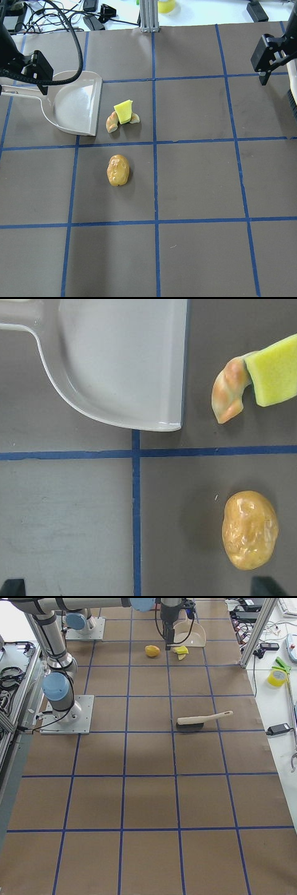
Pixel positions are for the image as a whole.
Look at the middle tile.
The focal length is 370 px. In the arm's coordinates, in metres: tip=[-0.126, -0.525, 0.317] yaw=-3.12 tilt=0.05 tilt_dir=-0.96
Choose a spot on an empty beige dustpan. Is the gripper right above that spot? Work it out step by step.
Empty beige dustpan: at (120, 354)
Spot straight below the gripper: (132, 477)
Offset right in the picture ≈ -0.013 m
Offset up in the picture ≈ 0.150 m
Picture right, in the arm's axes = (cos(yaw), sin(yaw)) = (cos(-3.12), sin(-3.12)) = (-1.000, -0.022)
Picture up, in the arm's axes = (-sin(yaw), cos(yaw)) = (0.022, -1.000)
Move = offset right × picture right + offset up × picture up = -0.013 × (-1.000, -0.022) + 0.150 × (0.022, -1.000) = (0.016, -0.150) m
New position = tip + move = (-0.126, -0.525) + (0.016, -0.150) = (-0.110, -0.675) m
Length of the move = √(0.016² + (-0.150)²) = 0.151 m
Lined up (within 0.02 m)? 0.151 ≥ 0.02, so no
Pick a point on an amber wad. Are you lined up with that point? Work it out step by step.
Amber wad: at (249, 528)
Spot straight below the gripper: (132, 477)
Offset right in the picture ≈ 0.135 m
Offset up in the picture ≈ -0.056 m
Picture right, in the arm's axes = (cos(yaw), sin(yaw)) = (cos(-3.12), sin(-3.12)) = (-1.000, -0.022)
Picture up, in the arm's axes = (-sin(yaw), cos(yaw)) = (0.022, -1.000)
Move = offset right × picture right + offset up × picture up = 0.135 × (-1.000, -0.022) + (-0.056) × (0.022, -1.000) = (-0.136, 0.053) m
New position = tip + move = (-0.126, -0.525) + (-0.136, 0.053) = (-0.262, -0.472) m
Length of the move = √((-0.136)² + 0.053²) = 0.146 m
Lined up (within 0.02 m)? 0.146 ≥ 0.02, so no
